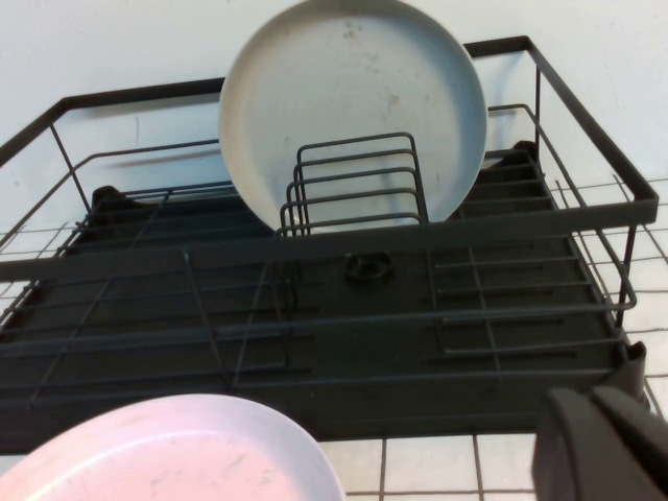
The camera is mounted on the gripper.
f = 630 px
What's the camera's distance to the surface at [570, 82]? Round it.
Answer: Roughly 50 cm.
What's the camera depth reading for the surface at [604, 139]? Round it.
Answer: I'd estimate 32 cm.
Need depth of the surface at [471, 39] from the camera. Round it.
Answer: The camera is 49 cm from the surface at [471, 39].
how far away is the surface at [538, 221] from the camera in this shot
Round it.
Answer: Maybe 26 cm.
Where along the depth axis is the surface at [280, 36], counting from the camera? Round it.
Answer: It's roughly 39 cm from the lens.
What's the z-distance of the surface at [525, 232] from the camera? Round it.
Answer: 26 cm from the camera.
For this image, determine the depth of the surface at [232, 297]. Round it.
Answer: About 42 cm from the camera.
How much distance lies between the surface at [471, 39] and the surface at [280, 36], point to point? Round it.
Answer: 17 cm
